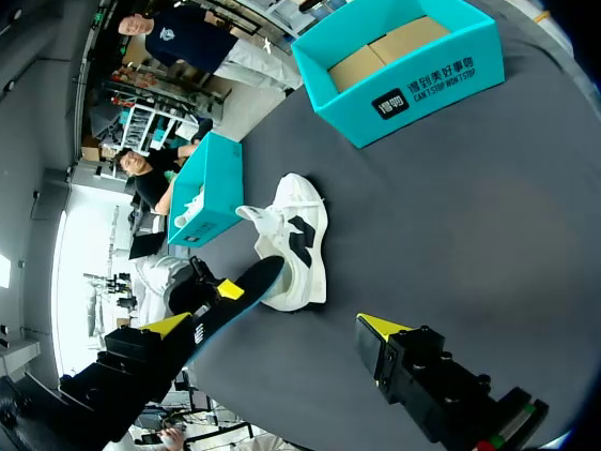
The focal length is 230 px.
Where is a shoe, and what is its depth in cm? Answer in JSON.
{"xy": [291, 226], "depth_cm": 41.7}
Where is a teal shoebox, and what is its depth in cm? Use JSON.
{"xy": [214, 165], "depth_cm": 66.0}
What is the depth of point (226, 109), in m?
3.04
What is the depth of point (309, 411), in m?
0.39
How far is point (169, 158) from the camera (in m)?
1.61
